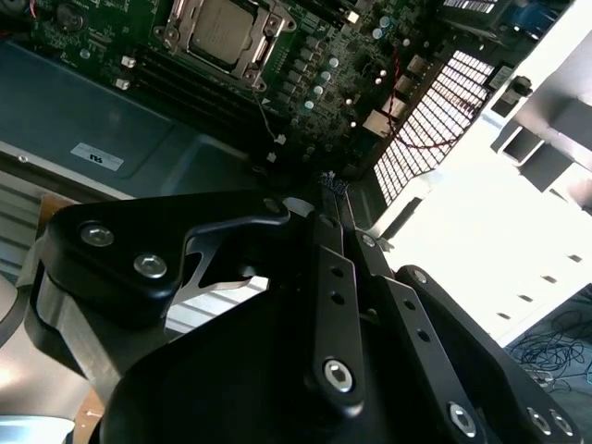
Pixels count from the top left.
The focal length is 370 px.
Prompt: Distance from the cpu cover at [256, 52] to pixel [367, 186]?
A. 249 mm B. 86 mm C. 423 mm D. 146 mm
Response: D

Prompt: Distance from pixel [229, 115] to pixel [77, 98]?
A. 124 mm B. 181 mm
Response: A

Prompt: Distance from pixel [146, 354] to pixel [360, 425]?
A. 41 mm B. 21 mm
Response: A

